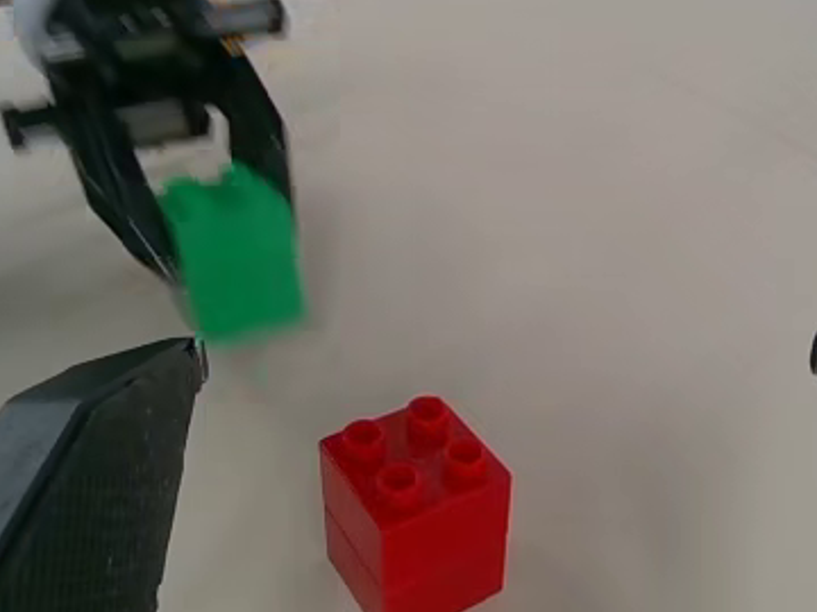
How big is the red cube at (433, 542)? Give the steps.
Actual size ≈ 5.1 cm
Opposite edges: (372, 420), (466, 609)
Size in the image = √((466 - 372)² + (609 - 420)²) = 211 px
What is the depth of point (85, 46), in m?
0.263
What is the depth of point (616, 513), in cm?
24.3
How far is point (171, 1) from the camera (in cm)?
26.7
